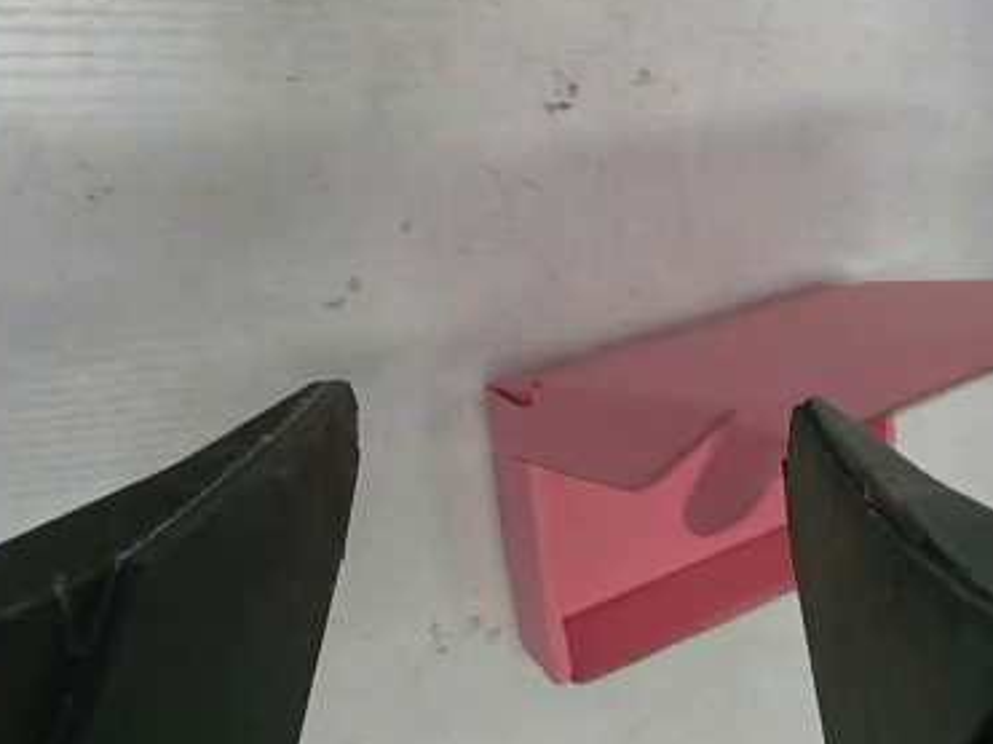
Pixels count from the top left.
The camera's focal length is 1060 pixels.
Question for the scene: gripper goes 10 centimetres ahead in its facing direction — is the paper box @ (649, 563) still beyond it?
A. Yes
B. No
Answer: B
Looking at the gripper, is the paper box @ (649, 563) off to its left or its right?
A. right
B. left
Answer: A
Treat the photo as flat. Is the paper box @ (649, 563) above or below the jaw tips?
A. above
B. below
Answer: B
